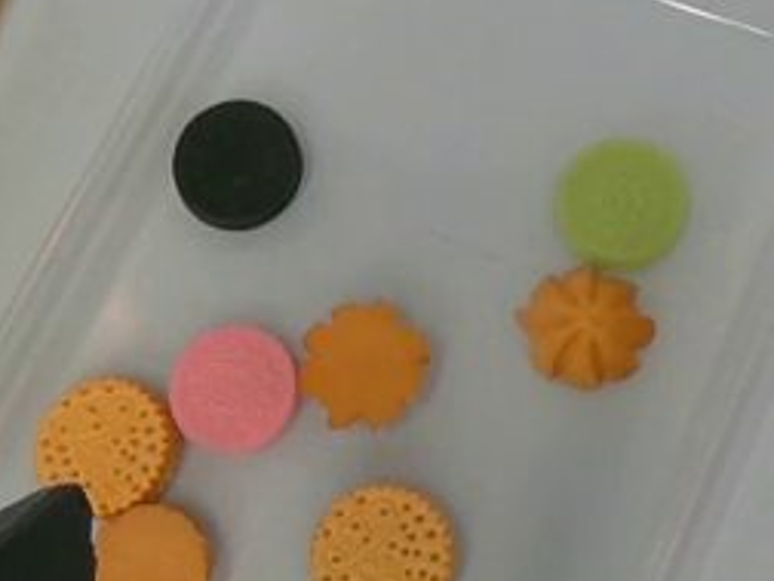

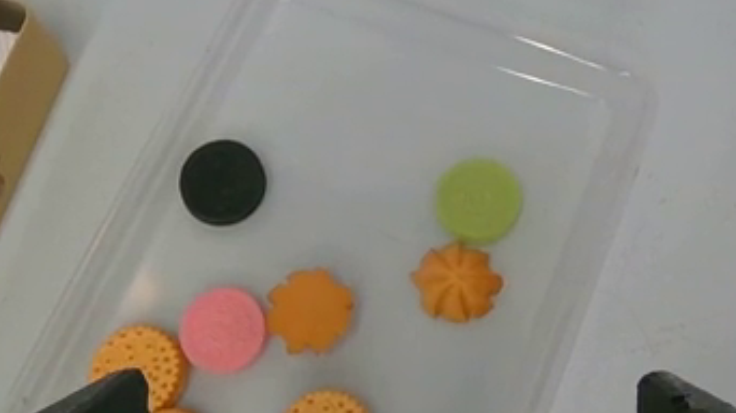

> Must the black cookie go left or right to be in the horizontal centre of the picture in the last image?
right
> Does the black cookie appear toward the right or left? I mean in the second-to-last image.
left
